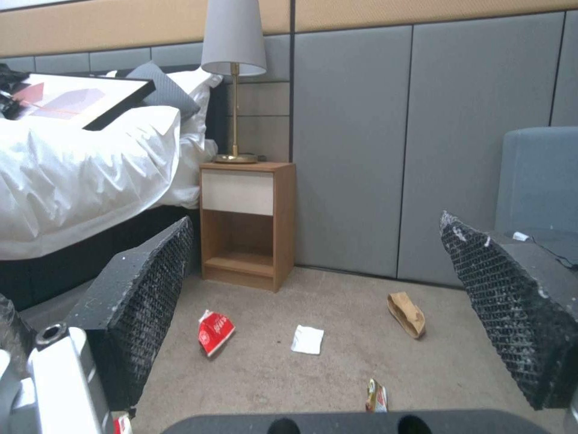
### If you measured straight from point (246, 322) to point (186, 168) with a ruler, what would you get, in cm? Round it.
51cm

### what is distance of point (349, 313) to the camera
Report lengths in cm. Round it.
105cm

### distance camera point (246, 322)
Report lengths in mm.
986mm

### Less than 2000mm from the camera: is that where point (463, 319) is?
yes

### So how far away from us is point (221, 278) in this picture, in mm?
1260mm

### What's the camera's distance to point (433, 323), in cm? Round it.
101cm

